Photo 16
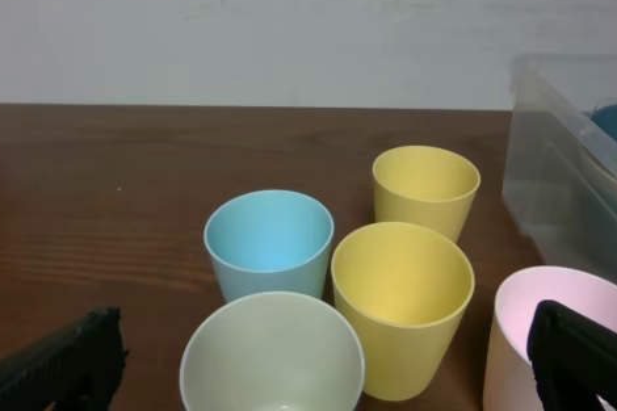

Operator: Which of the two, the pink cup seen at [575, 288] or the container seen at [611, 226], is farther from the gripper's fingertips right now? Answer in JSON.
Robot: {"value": "container"}
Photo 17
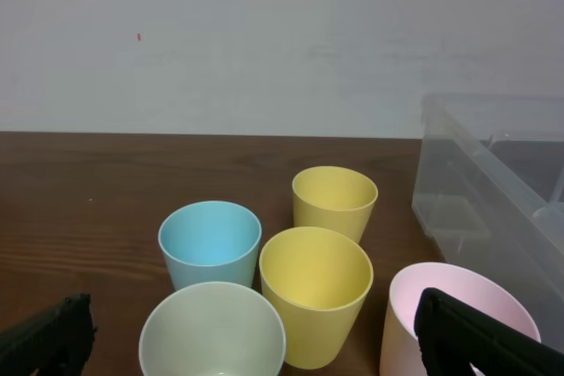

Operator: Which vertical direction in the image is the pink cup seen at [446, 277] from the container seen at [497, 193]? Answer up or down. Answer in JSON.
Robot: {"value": "down"}
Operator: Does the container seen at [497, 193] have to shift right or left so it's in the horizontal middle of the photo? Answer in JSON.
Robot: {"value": "left"}
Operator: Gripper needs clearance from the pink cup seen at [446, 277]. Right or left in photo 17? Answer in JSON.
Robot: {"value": "left"}
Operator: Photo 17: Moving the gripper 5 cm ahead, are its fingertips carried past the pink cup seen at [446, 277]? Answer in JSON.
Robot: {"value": false}
